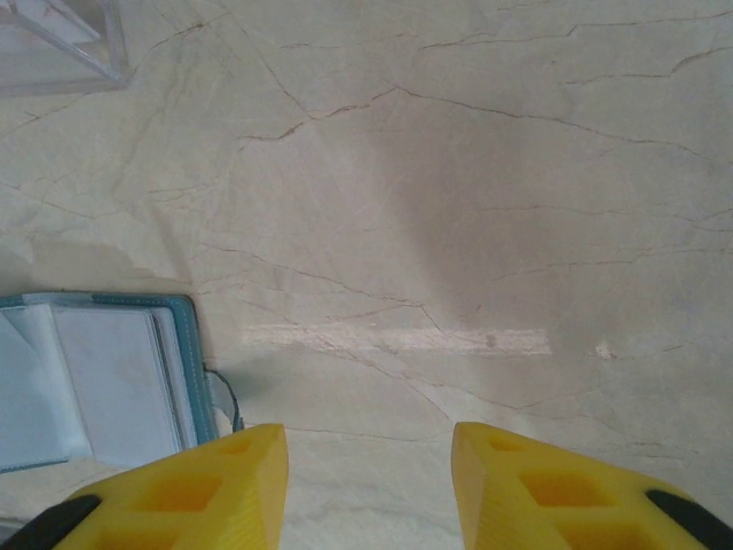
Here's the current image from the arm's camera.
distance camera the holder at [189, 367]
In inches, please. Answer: 9 in
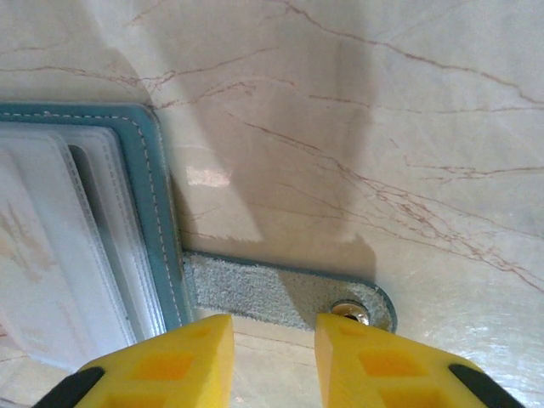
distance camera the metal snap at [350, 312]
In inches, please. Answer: 4 in
